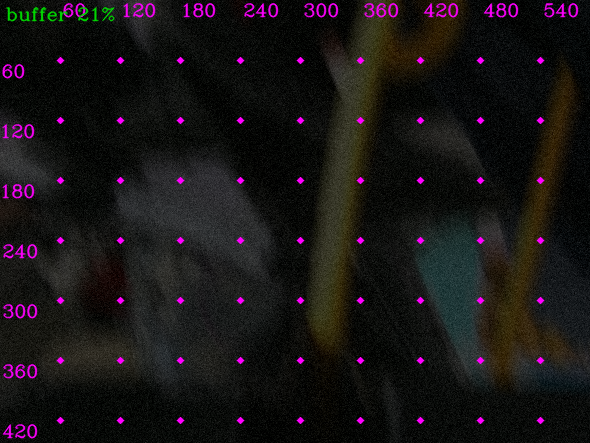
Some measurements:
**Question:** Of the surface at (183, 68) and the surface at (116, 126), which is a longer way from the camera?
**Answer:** the surface at (116, 126)

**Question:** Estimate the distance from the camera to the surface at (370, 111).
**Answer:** about 9.9 centimeters

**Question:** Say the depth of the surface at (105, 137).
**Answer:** about 23.2 centimeters

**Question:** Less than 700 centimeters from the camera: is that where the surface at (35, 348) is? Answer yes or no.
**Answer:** yes

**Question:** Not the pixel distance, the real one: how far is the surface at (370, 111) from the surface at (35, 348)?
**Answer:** about 344.8 centimeters

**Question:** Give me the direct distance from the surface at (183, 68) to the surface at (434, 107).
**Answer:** about 11.6 centimeters

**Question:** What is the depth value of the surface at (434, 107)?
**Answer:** about 20.7 centimeters

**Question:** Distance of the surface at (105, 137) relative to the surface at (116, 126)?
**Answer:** about 0.8 centimeters

